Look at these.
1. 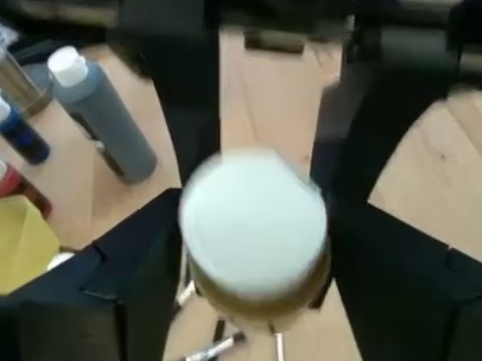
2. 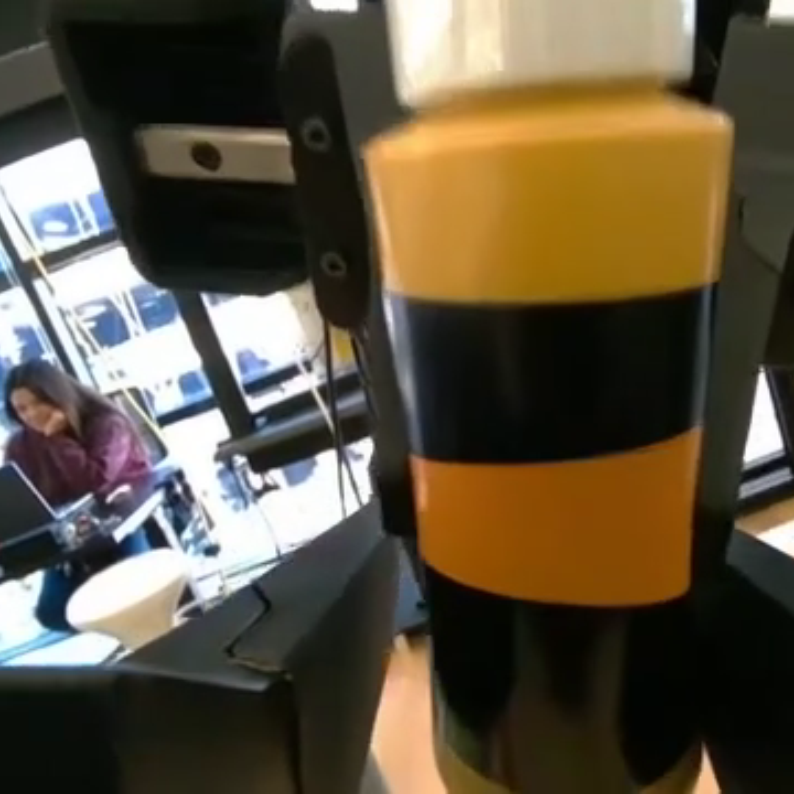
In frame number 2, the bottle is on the right.
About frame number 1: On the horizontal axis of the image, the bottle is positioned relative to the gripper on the left.
